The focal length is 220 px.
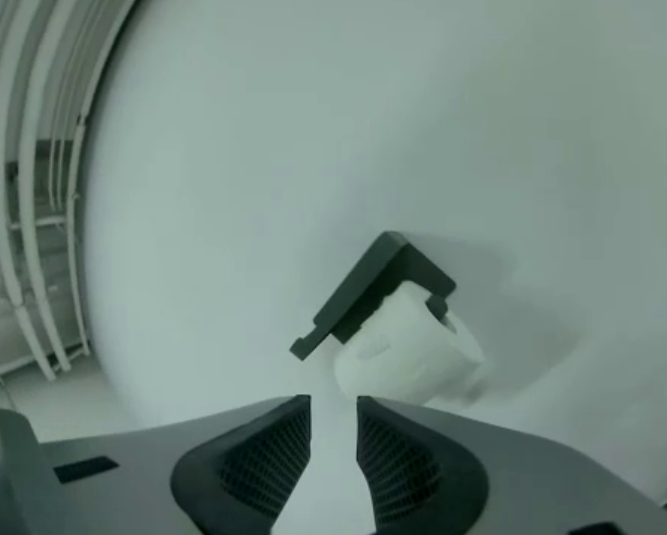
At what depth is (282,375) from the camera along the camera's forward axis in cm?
37.0

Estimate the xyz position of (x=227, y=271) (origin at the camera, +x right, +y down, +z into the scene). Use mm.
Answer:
(-189, 5, 382)

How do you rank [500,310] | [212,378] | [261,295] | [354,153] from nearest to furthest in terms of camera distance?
1. [500,310]
2. [354,153]
3. [261,295]
4. [212,378]

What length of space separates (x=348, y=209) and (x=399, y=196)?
0.064m

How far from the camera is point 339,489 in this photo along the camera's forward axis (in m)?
0.368

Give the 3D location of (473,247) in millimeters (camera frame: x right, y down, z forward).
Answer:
(155, -24, 225)

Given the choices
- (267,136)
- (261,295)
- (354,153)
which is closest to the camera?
(354,153)

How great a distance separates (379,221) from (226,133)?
30.4 centimetres

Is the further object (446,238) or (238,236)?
(238,236)

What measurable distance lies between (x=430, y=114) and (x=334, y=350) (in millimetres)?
331

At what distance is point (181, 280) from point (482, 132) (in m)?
0.588

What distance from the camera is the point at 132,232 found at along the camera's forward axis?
21.50 inches

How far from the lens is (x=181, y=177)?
15.91 inches

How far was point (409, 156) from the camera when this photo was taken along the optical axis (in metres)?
0.238

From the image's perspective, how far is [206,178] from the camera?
1.216ft

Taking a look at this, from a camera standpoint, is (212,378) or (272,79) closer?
(272,79)

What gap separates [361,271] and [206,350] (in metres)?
0.450

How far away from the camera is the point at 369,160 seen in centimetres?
25.6

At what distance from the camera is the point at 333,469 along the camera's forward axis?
363 mm

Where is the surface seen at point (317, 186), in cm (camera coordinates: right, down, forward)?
(-2.2, -10.7, 28.8)

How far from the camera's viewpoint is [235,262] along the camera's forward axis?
0.370 m

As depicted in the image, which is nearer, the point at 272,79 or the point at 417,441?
the point at 417,441

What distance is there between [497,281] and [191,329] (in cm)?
59.0
